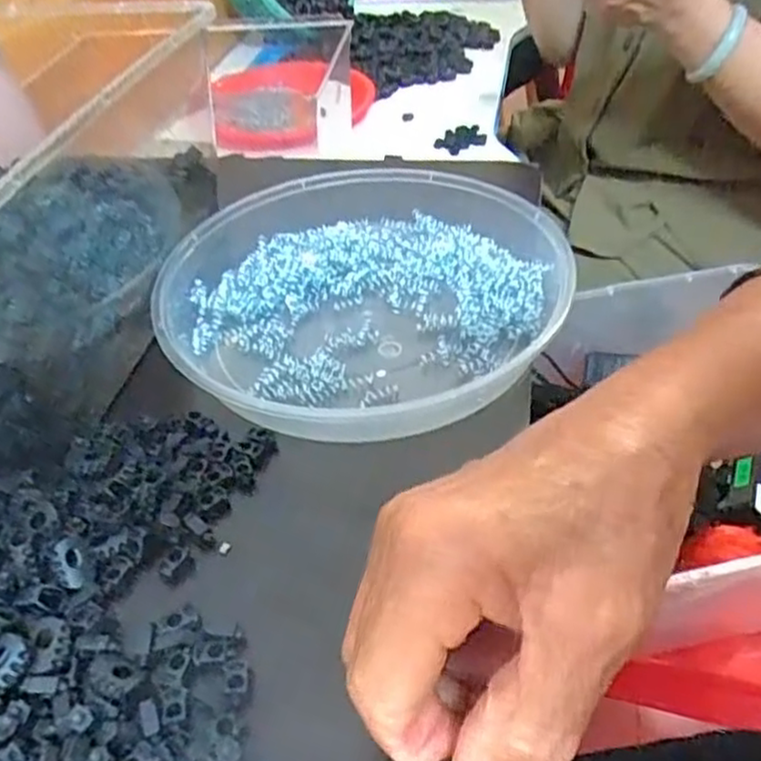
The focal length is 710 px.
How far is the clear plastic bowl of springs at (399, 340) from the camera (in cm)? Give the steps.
Edges: (151, 305), (571, 305)
Actual size ≈ 24.9 cm
Apparent size = 571 − 151 = 420 px
Depth = focal length × actual size / apparent size = 710 × 24.9 / 420 = 42.1 cm
